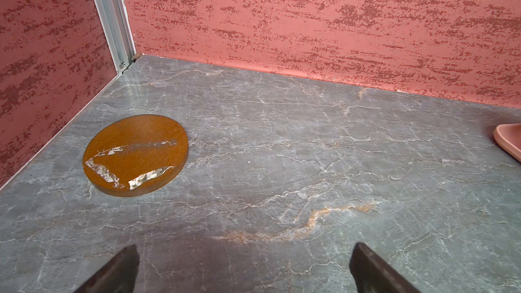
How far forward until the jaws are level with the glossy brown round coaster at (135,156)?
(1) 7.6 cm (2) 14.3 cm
2
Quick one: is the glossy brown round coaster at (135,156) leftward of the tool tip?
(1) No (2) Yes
2
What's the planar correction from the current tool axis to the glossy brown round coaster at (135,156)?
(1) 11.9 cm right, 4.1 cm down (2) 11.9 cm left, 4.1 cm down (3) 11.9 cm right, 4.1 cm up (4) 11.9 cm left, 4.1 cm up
2
